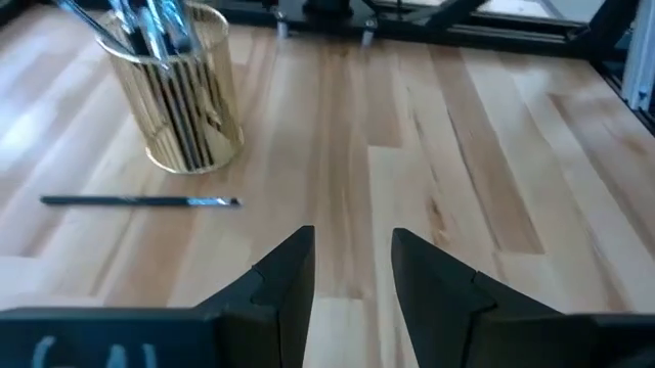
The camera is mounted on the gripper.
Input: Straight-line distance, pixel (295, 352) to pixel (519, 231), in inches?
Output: 9.8 in
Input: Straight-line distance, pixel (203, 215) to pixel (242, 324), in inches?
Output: 8.9 in
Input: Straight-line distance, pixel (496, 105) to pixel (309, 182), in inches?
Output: 9.4 in
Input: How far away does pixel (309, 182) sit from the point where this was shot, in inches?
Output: 10.8 in
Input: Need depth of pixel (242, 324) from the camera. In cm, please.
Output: 3.7 cm
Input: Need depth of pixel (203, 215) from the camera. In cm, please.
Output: 24.6 cm
